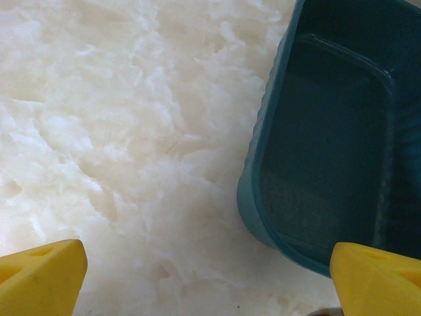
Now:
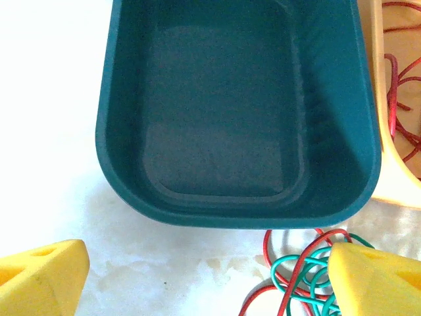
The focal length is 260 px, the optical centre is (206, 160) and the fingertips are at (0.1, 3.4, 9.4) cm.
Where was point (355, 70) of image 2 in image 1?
out of view
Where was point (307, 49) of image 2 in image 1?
[404, 132]
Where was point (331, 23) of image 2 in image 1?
out of view
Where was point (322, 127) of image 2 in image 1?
[408, 208]
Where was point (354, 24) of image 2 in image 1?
out of view
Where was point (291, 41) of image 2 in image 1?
[388, 121]
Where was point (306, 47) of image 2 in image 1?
[403, 130]
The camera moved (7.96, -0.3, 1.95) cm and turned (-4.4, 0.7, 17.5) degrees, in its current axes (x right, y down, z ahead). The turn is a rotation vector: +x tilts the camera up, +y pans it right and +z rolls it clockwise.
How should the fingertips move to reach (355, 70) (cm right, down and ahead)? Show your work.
Same point in image 1: out of view, so can't triangulate
Depth ≈ 17.2 cm
Right of the camera ≈ 10.0 cm
Down from the camera ≈ -6.0 cm
Offset = (right, down, depth) − fingertips = (10.0, -6.0, 17.2) − (0.1, 3.4, 9.4) = (9.9, -9.4, 7.8) cm
If I closed now, would that point be between the fingertips? no
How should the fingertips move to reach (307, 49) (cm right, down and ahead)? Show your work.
Same point in image 1: (404, 132)
Lens distortion: small
Corrected for the turn = (404, 132) rotated by (4.4, -0.7, -17.5) degrees = (382, 53)
Parallax in x = 382 − 307 = 75 px
Pixels from centre = 382 − 206 = 176 px
Depth = (focal length × move right − pixels from centre × move ahead) ÷ parallax = (260 × 7.96 − 176 × 1.95) ÷ 75 = (2069.6 − 343.2) ÷ 75 = 1726.4 ÷ 75 = 23.0 cm
Right of the camera = (x − centre x) × depth ÷ focal length = (307 − 206) × 23.0 ÷ 260 = 8.9 cm
Down from the camera = (y − centre y) × depth ÷ focal length = (49 − 160) × 23.0 ÷ 260 = -9.8 cm
Offset = (right, down, depth) − fingertips = (8.9, -9.8, 23.0) − (0.1, 3.4, 9.4) = (8.8, -13.2, 13.6) cm
If I closed now, would that point be between the fingertips? no
